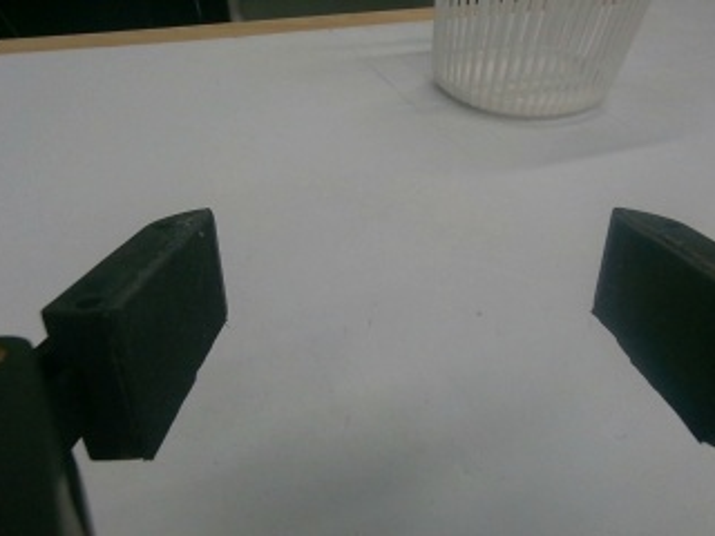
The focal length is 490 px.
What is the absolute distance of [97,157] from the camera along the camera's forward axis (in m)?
0.25

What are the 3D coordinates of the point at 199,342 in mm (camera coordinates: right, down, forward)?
(-29, 14, 93)

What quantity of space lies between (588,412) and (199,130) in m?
0.24

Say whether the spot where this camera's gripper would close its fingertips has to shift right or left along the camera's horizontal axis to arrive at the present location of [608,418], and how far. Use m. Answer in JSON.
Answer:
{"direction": "right", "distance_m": 0.070}

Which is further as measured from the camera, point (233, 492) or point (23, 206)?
point (23, 206)

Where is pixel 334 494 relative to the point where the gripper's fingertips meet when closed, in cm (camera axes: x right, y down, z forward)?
(-1.8, 6.7, 2.6)

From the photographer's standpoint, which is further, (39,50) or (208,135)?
(39,50)

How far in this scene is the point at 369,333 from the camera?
6.88 inches

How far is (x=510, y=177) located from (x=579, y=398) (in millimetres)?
134

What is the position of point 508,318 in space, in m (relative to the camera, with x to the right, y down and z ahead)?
(0.058, 0.019, 0.182)

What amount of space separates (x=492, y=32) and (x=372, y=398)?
222 mm

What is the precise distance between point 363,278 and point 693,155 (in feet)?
0.76

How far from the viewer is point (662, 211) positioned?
237 mm

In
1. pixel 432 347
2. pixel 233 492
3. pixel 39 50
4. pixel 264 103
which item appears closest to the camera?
pixel 233 492

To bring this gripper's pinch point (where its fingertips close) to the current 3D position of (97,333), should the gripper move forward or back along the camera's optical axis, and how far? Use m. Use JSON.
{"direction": "back", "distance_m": 0.039}

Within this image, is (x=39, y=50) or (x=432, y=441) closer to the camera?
(x=432, y=441)

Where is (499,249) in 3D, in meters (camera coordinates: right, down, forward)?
(0.063, -0.008, 0.211)

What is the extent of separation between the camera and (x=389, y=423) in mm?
149

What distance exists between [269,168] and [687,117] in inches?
11.17

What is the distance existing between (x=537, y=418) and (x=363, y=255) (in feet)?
0.31

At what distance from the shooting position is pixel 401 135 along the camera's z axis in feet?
0.93

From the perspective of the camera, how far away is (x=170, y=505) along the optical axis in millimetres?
130

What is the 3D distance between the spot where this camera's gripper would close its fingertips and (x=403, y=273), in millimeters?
92

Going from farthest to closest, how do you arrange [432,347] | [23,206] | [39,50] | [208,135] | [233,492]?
1. [39,50]
2. [208,135]
3. [23,206]
4. [432,347]
5. [233,492]

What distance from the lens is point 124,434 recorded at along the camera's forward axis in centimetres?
7.3

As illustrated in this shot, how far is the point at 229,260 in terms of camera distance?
0.656 ft

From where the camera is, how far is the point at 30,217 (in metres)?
0.22
